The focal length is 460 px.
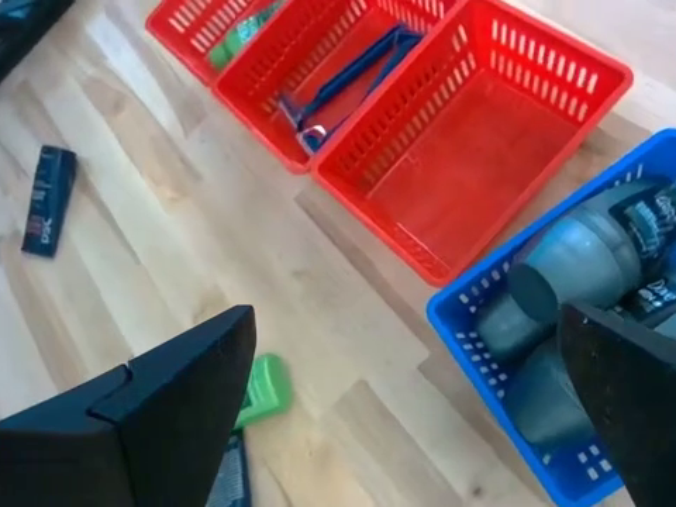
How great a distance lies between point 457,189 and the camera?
0.992ft

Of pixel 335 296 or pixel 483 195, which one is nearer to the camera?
pixel 483 195

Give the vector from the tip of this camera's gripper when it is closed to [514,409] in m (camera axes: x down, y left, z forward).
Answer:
(0.054, -0.063, 0.097)

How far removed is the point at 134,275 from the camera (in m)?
0.400

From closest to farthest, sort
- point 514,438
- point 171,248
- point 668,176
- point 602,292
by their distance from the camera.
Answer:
point 602,292
point 514,438
point 668,176
point 171,248

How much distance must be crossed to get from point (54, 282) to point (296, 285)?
0.823 feet

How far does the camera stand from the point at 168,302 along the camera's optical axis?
37.7cm

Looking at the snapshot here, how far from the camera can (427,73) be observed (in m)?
0.290

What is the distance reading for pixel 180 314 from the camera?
36.9 centimetres

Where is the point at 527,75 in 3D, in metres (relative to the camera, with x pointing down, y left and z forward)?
(-0.115, -0.122, 0.284)

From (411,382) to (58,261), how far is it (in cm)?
35.0

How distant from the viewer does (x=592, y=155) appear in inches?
10.78

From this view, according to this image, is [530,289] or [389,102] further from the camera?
[389,102]

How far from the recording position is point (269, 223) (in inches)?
14.12

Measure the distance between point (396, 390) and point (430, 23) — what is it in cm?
25.3

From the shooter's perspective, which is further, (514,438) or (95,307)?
(95,307)

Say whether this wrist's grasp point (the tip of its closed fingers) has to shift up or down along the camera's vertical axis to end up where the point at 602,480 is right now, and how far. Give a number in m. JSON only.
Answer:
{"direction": "down", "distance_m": 0.080}

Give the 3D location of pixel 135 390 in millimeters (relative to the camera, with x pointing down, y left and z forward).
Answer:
(20, 29, 68)

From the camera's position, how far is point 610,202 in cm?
19.8

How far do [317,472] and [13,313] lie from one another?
33.8 centimetres

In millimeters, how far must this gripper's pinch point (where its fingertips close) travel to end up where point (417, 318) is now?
189

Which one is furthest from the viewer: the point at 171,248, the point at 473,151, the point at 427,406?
the point at 171,248

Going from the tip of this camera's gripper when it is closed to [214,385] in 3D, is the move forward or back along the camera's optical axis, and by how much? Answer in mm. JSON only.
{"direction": "back", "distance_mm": 22}

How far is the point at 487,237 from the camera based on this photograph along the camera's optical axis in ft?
0.757

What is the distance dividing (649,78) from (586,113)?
5.3cm

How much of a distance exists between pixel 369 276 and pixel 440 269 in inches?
2.12

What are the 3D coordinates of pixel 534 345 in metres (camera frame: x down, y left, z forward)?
(0.047, -0.101, 0.227)
